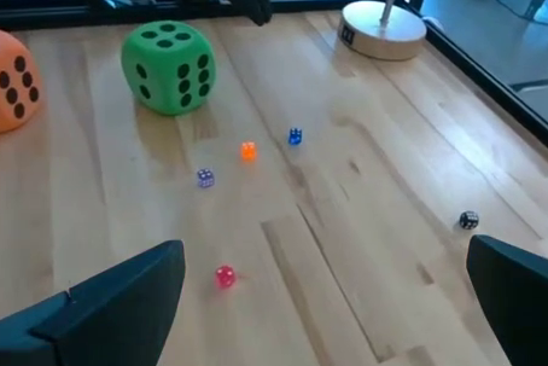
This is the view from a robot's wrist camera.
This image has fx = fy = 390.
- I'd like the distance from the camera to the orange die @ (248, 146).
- I'd estimate 42.9 cm.
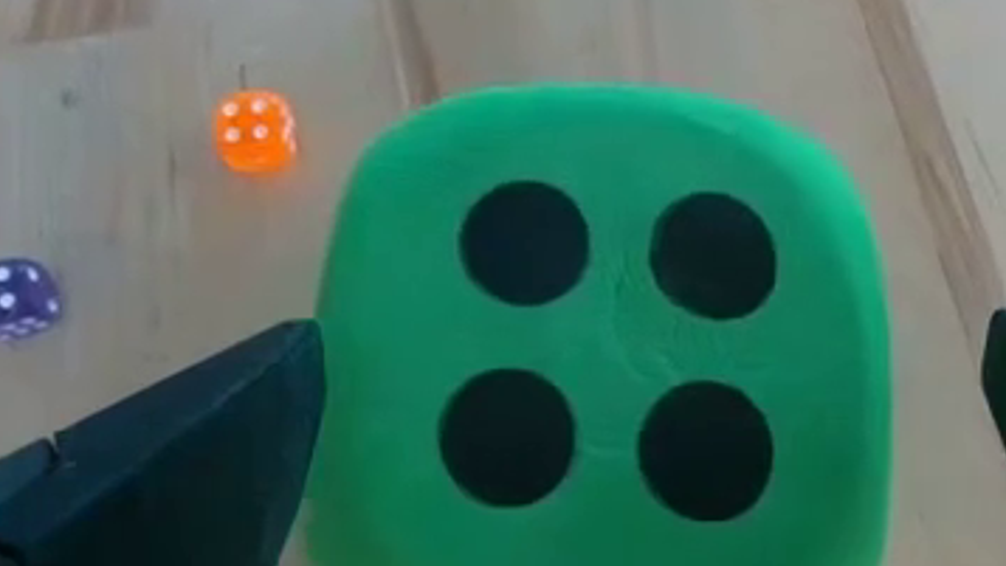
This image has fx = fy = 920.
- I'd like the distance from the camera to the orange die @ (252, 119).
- I'd estimate 19.6 cm.
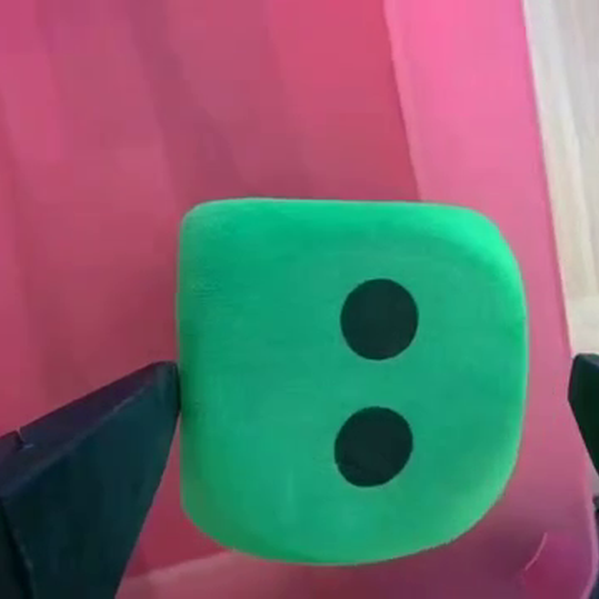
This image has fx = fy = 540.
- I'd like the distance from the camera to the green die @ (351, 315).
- I'd estimate 10.6 cm.
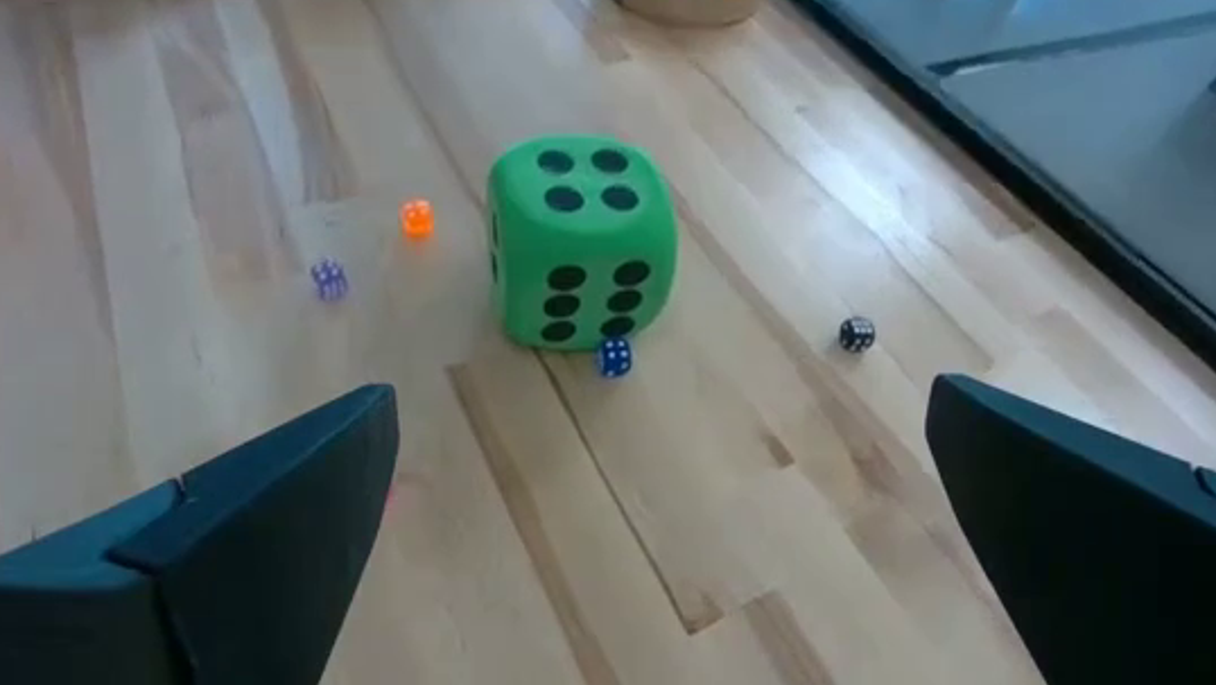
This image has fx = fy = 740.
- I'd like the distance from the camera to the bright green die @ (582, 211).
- I'd estimate 31.7 cm.
